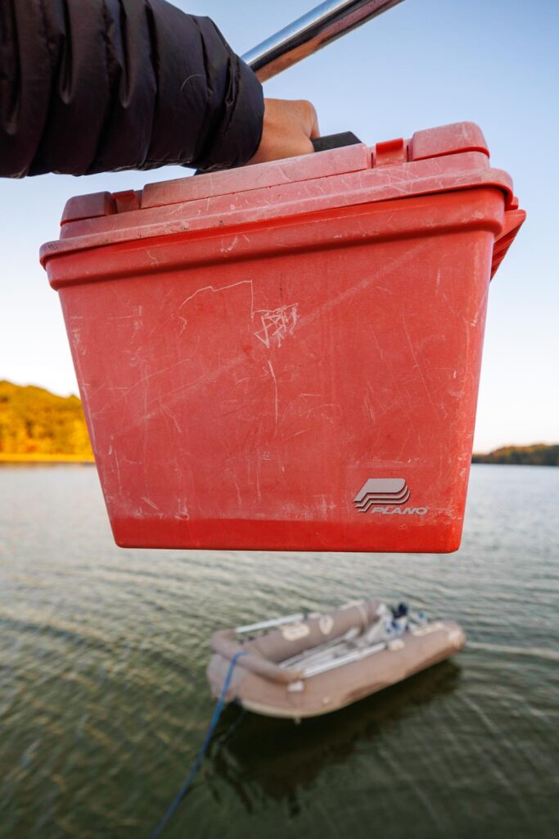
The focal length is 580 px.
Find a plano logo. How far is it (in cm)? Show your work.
Location: (385, 497)
Edges: (358, 492), (426, 508)
Span in pixels = √((426 − 358)² + (508 − 492)²) = 70 px
Actual span ≈ 5.6 cm
Depth = focal length × actual span / span in pixels = 580 × 5.6 / 70 = 46.4 cm
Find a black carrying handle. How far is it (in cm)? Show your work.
Location: (328, 142)
Edges: (195, 173), (357, 138)
Span in pixels = √((357 − 195)² + (173 − 138)²) = 166 px
Actual span ≈ 14.1 cm
Depth = focal length × actual span / span in pixels = 580 × 14.1 / 166 = 49.3 cm
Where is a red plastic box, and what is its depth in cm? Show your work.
Location: (290, 344)
Edges: (96, 451), (521, 216)
Span in pixels = √((521 − 96)² + (451 − 216)²) = 486 px
Actual span ≈ 38.0 cm
Depth = focal length × actual span / span in pixels = 580 × 38.0 / 486 = 45.3 cm
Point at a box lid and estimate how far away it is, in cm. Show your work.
Location: (286, 189)
Edges: (41, 250), (487, 152)
Span in pixels = √((487 − 41)² + (250 − 152)²) = 457 px
Actual span ≈ 34.2 cm
Depth = focal length × actual span / span in pixels = 580 × 34.2 / 457 = 43.4 cm
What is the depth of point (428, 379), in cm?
43.1
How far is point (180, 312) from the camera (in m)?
0.461
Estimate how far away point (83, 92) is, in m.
0.338
